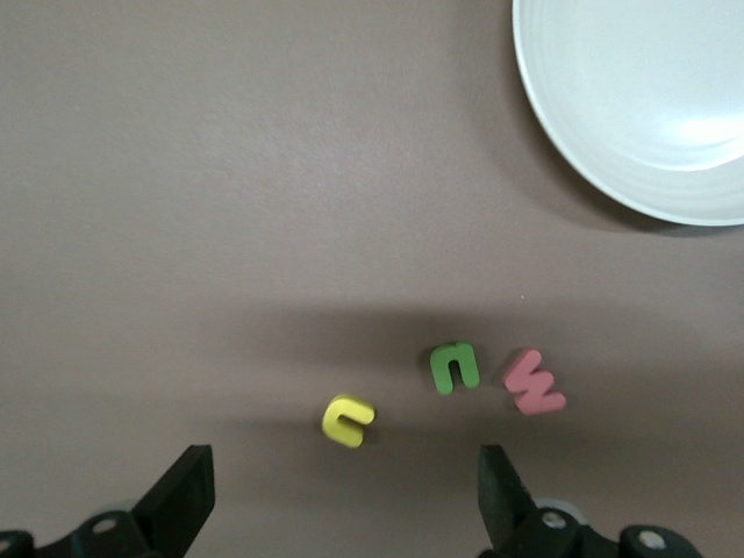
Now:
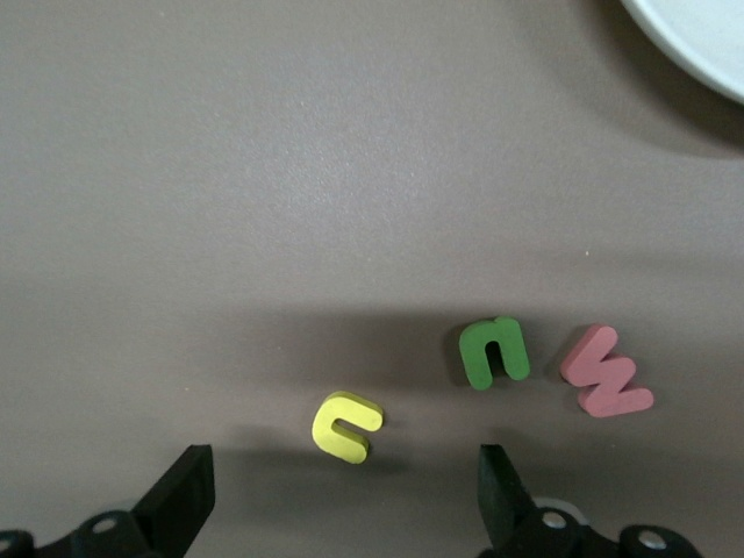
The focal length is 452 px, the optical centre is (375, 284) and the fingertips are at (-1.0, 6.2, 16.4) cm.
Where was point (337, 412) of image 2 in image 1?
[340, 410]
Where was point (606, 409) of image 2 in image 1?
[533, 408]
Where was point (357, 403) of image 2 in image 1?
[355, 404]
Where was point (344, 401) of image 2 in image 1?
[346, 402]
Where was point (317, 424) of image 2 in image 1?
[326, 419]
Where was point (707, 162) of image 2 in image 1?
[603, 233]
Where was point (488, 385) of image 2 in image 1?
[450, 391]
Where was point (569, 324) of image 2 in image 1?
[507, 348]
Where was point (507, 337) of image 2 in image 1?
[464, 357]
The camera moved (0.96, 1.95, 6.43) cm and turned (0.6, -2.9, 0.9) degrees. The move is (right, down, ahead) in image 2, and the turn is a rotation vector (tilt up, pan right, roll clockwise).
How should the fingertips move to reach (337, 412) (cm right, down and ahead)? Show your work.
Match in image 1: (340, 410)
Lens distortion: small
With the camera's turn undone = (340, 410) rotated by (-0.6, 2.9, -0.9) degrees = (365, 415)
Disparity in x = 365 - 337 = 28 px
Pixels from centre = 365 - 375 = -10 px
Depth = (focal length × move right - pixels from centre × move ahead) / disparity = (452 × 0.96 - (-10) × 6.43) / 28 = (433.92 - (-64.3)) / 28 = 498.22 / 28 = 17.8 cm
Right of the camera = (x - centre x) × depth / focal length = (337 - 375) × 17.8 / 452 = -1.5 cm
Down from the camera = (y - centre y) × depth / focal length = (412 - 284) × 17.8 / 452 = 5.0 cm
From the fingertips = (right, down, depth) - fingertips = (-1.5, 5.0, 17.8) - (-1.0, 6.2, 16.4) = (-0.5, -1.2, 1.4) cm
If I closed now, would that point be between the fingertips? maybe
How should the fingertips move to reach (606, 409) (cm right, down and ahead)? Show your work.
Match in image 1: (533, 408)
Lens distortion: small
With the camera's turn undone = (533, 408) rotated by (-0.6, 2.9, -0.9) degrees = (562, 413)
Disparity in x = 562 - 606 = -44 px
Pixels from centre = 562 - 375 = 187 px
Depth = (focal length × move right - pixels from centre × move ahead) / disparity = (452 × 0.96 - 187 × 6.43) / (-44) = (433.92 - 1202.41) / (-44) = -768.49 / (-44) = 17.5 cm
Right of the camera = (x - centre x) × depth / focal length = (606 - 375) × 17.5 / 452 = 8.9 cm
Down from the camera = (y - centre y) × depth / focal length = (409 - 284) × 17.5 / 452 = 4.8 cm
From the fingertips = (right, down, depth) - fingertips = (8.9, 4.8, 17.5) - (-1.0, 6.2, 16.4) = (9.9, -1.4, 1.1) cm
If I closed now, would that point be between the fingertips? no
